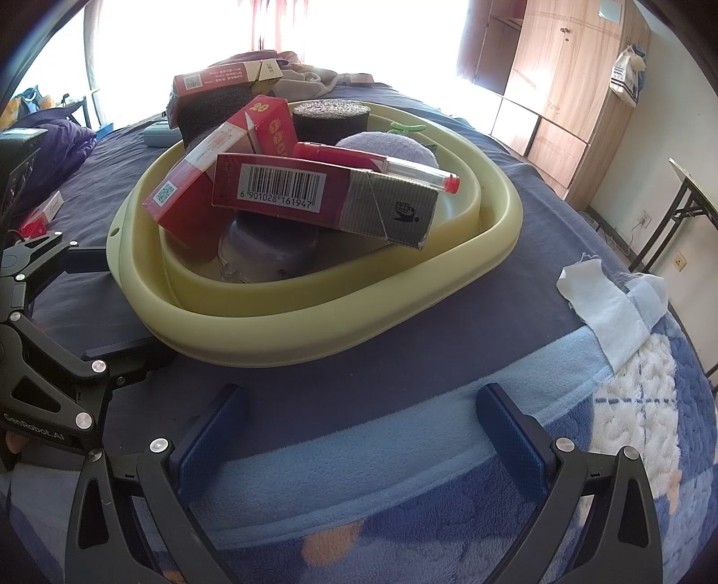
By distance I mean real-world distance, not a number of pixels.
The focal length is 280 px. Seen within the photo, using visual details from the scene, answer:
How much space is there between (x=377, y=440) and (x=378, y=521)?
0.04 meters

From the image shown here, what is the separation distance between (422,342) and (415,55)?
180.3cm

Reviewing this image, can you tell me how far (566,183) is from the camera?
3.690 ft

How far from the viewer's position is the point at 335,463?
97mm

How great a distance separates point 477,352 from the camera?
137 mm

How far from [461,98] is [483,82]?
0.702 ft

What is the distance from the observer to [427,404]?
117mm

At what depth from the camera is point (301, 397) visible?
114mm

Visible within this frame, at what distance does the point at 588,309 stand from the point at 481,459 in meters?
0.14

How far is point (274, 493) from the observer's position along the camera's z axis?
85 millimetres

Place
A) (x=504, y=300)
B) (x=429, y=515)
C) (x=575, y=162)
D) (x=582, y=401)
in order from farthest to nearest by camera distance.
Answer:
(x=575, y=162) → (x=504, y=300) → (x=582, y=401) → (x=429, y=515)

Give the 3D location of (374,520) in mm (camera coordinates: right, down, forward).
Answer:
(5, 90, 82)

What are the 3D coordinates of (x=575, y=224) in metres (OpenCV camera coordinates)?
(0.206, -0.065, 0.207)

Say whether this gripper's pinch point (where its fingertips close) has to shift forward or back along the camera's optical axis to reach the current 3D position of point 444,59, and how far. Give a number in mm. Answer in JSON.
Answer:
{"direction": "forward", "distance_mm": 1101}

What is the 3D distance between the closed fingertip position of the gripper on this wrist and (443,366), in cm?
3.9

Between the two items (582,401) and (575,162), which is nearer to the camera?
(582,401)

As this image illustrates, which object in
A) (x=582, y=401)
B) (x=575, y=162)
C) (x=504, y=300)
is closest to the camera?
(x=582, y=401)

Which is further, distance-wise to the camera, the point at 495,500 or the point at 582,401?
the point at 582,401

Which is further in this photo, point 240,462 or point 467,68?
point 467,68

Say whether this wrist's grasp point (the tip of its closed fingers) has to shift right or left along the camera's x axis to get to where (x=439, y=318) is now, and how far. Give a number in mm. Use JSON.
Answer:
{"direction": "right", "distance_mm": 41}

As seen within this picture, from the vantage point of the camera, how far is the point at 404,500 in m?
0.09

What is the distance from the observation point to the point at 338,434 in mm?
105

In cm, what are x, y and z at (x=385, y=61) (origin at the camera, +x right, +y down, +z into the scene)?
(13.2, -133.1, 120.4)

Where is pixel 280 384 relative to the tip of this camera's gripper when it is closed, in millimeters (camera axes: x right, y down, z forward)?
(-38, 5, -12)

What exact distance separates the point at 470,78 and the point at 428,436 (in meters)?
2.07

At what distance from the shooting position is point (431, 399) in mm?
118

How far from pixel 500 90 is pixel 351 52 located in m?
0.95
